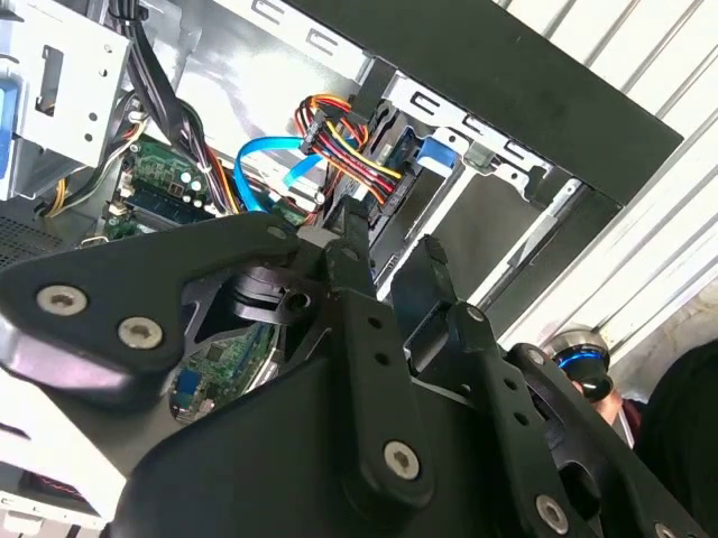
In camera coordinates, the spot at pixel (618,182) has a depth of 8 in.
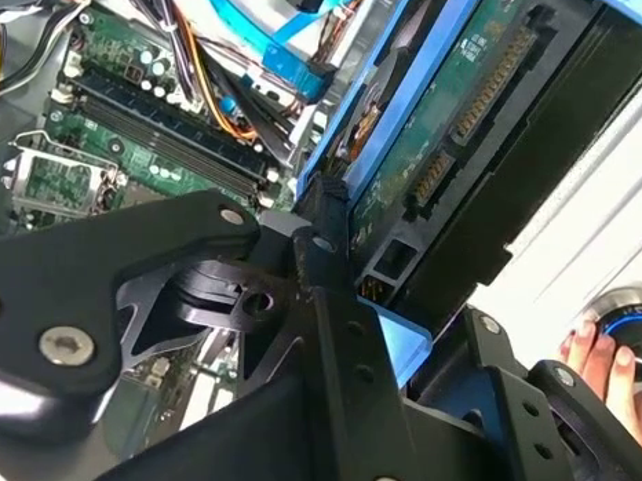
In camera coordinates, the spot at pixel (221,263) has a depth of 4 in.
